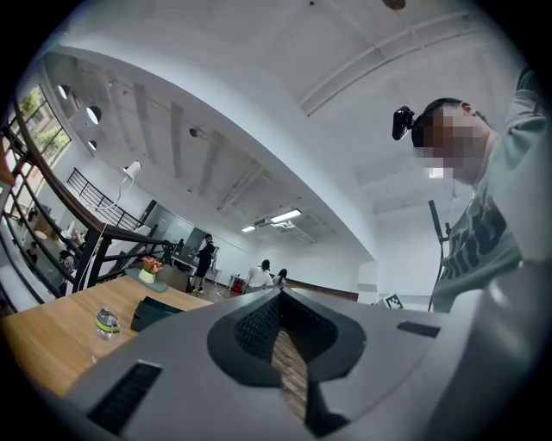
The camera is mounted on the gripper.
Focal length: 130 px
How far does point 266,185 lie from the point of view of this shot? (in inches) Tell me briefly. The range from the camera to point 266,185 is 141.6 in.
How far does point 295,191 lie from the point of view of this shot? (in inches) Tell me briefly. The range from the camera to point 295,191 is 57.0 in.
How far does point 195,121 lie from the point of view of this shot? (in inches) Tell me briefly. The range from the camera to point 195,121 is 91.4 in.
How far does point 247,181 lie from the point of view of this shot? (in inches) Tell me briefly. The range from the camera to point 247,181 is 141.9 in.
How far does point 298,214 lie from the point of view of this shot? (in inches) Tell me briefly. The range from the camera to point 298,214 is 123.5 in.
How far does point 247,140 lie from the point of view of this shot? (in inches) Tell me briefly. The range from the camera to point 247,140 is 40.7 in.
